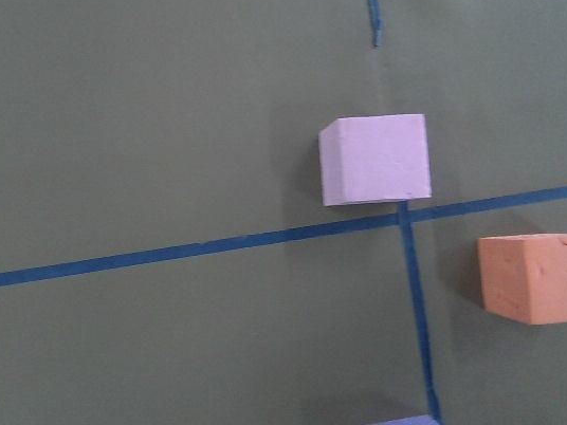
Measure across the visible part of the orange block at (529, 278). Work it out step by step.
Real size ≈ 6.1 cm
Edges: (529, 235), (531, 324)
Apparent size = √((531 − 529)² + (324 − 235)²) = 89 px
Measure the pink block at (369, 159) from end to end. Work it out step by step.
Real size ≈ 8.0 cm
Edges: (320, 163), (428, 155)
Apparent size = √((428 − 320)² + (163 − 155)²) = 108 px
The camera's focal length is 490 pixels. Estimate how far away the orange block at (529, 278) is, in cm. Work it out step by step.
Distance from the camera = focal length × real size ÷ apparent size = 490 × 6.1 ÷ 89 = 33.6 cm
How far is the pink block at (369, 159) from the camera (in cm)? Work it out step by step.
Distance from the camera = focal length × real size ÷ apparent size = 490 × 8.0 ÷ 108 = 36.3 cm
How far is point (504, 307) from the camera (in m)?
0.37
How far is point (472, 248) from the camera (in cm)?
40.2
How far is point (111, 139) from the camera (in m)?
0.39
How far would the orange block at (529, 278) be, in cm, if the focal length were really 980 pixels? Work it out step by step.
Distance from the camera = focal length × real size ÷ apparent size = 980 × 6.1 ÷ 89 = 67.2 cm
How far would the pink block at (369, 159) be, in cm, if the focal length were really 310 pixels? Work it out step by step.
Distance from the camera = focal length × real size ÷ apparent size = 310 × 8.0 ÷ 108 = 23.0 cm
